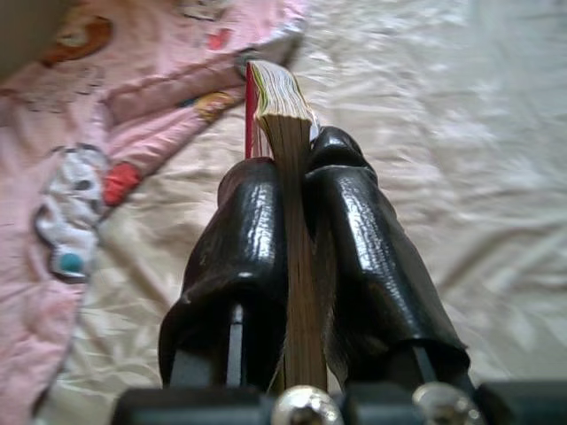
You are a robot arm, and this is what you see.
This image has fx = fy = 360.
Please verify whether the lens is less than 60 centimetres from point (466, 211). Yes or no?
yes

In this picture, how far from the camera is point (67, 240)? Tell me briefly.
Approximately 45 centimetres.

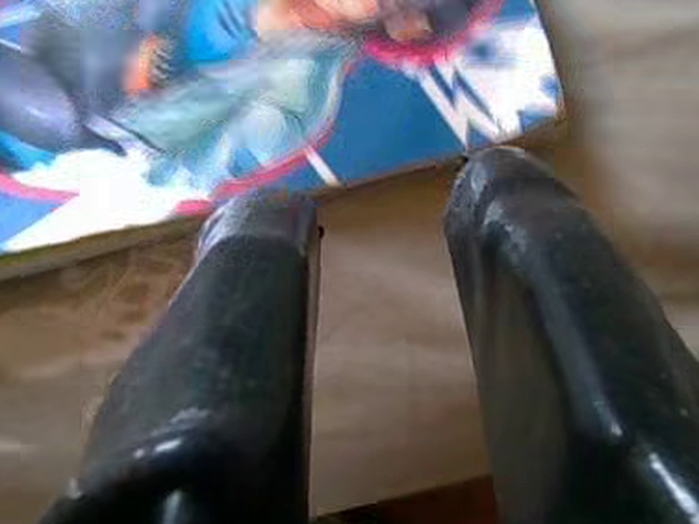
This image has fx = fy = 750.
Please verify whether the lens is less than 33 centimetres from point (477, 110). Yes or no?
yes

In this picture, how far from the camera is point (104, 173)? Tell me briefly.
Approximately 20 centimetres.

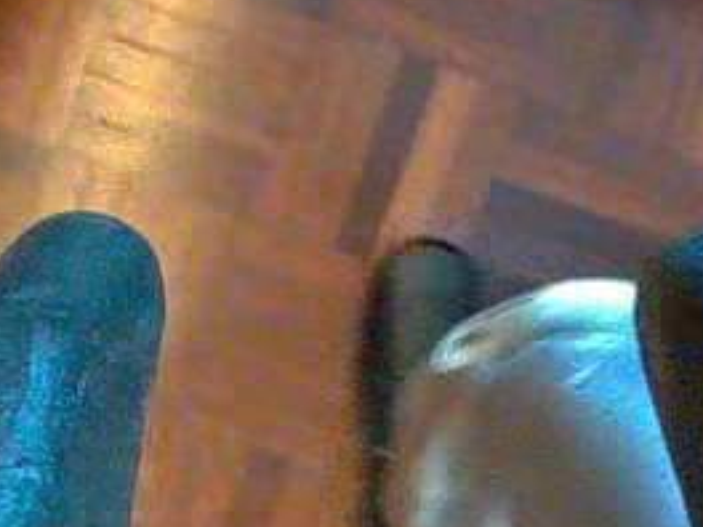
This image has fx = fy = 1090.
Please verify whether the lens is less than 42 centimetres from point (17, 38). Yes or no?
no

In this picture, how far from the camera is point (611, 137)? Tell me briefly.
Approximately 66 centimetres.

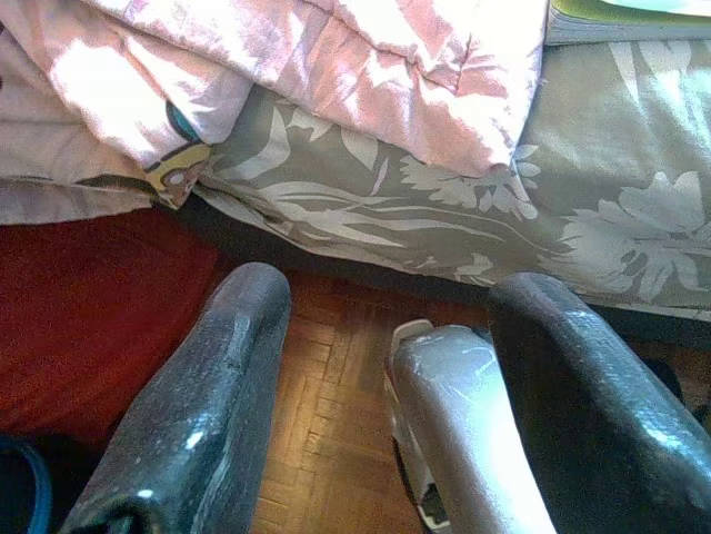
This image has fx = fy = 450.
Please verify whether the lens is less than 90 centimetres from point (60, 358). Yes or no?
yes

In this picture, how far from the camera is the wooden floor at pixel (334, 389)? Tell me briefly.
Approximately 66 centimetres.

